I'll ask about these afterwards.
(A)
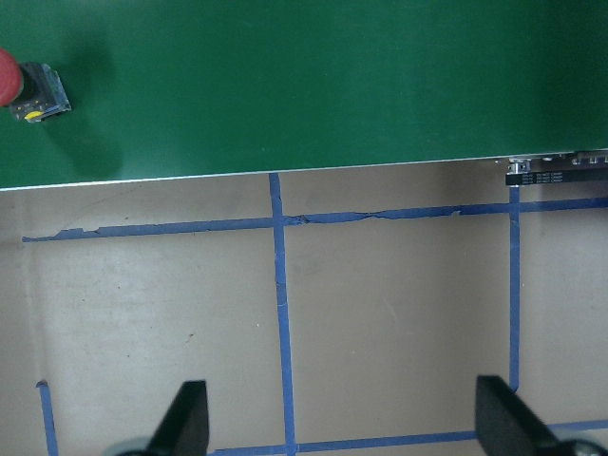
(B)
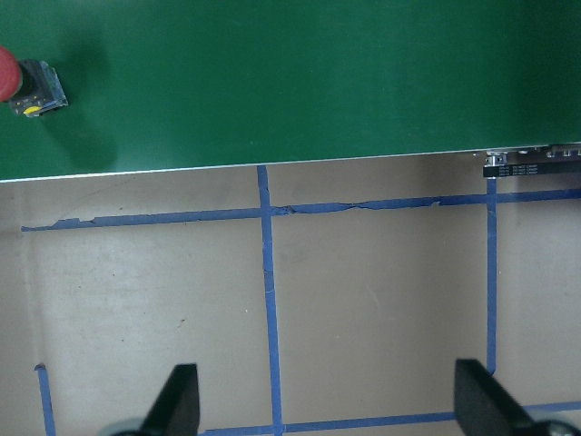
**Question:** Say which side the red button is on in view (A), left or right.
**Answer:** Left

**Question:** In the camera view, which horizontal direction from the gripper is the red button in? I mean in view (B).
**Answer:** Left

